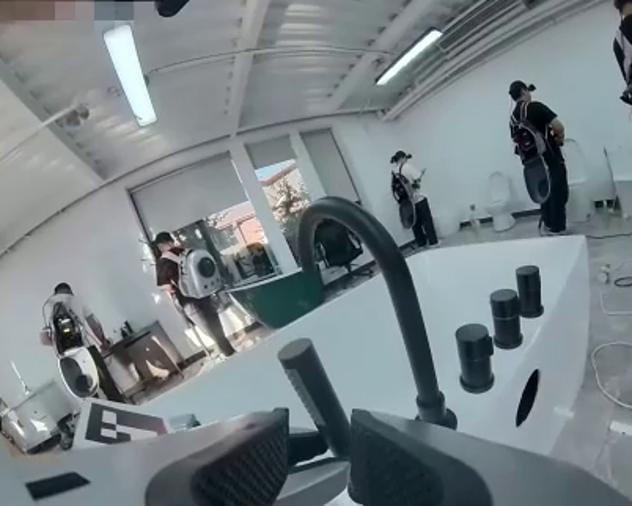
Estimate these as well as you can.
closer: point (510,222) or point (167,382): Point (167,382)
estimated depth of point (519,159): 2.81 meters
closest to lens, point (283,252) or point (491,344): Point (491,344)
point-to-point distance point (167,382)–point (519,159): 5.73 meters
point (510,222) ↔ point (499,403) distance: 3.73 meters
